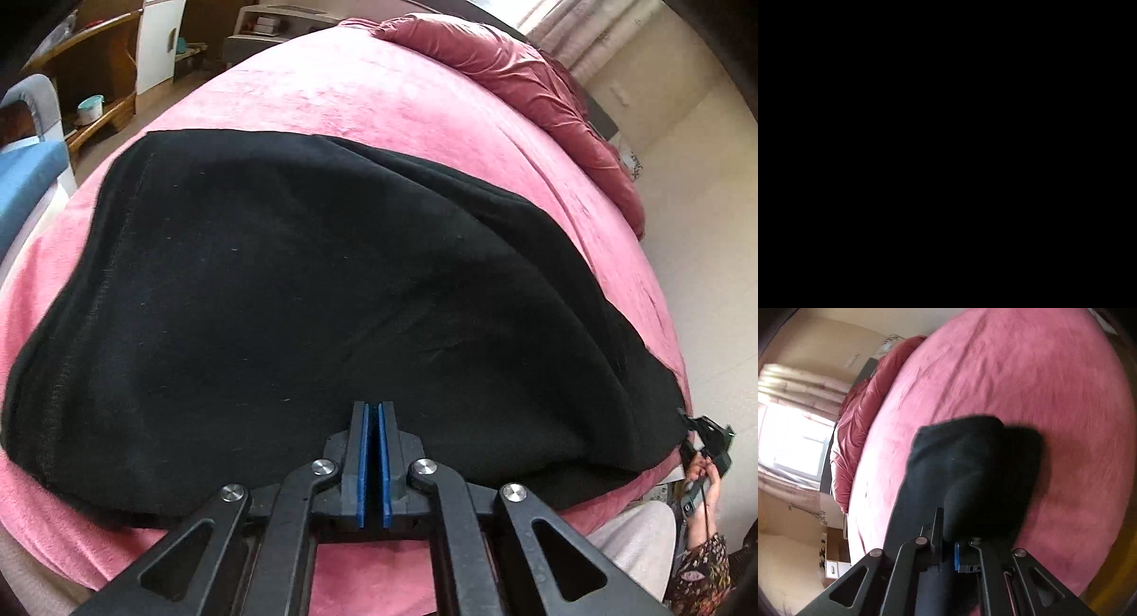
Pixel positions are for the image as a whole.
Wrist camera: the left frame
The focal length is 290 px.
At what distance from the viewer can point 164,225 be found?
4.31 inches

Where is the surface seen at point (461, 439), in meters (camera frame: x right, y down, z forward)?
(0.045, 0.054, 0.139)

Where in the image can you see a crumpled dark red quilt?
[521,79]

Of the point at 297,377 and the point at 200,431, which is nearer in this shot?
the point at 200,431

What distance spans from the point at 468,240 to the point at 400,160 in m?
0.087

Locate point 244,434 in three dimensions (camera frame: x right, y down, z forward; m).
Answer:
(-0.053, 0.041, 0.107)

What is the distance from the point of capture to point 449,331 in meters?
0.158

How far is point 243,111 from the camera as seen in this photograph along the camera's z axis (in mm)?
201

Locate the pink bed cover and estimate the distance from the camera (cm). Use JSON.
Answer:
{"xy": [380, 94], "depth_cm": 30.7}

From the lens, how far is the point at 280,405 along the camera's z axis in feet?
0.387

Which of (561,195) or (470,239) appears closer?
(470,239)

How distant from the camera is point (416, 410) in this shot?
136 millimetres

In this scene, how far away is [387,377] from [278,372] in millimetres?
51

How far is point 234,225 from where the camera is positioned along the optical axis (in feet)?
0.413

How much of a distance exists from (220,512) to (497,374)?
0.155 m

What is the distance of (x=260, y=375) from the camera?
0.119m

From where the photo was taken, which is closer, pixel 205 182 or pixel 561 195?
pixel 205 182

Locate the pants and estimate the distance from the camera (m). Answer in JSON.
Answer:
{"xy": [303, 303], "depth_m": 0.133}

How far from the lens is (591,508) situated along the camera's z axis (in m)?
0.175

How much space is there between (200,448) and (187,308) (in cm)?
5.9
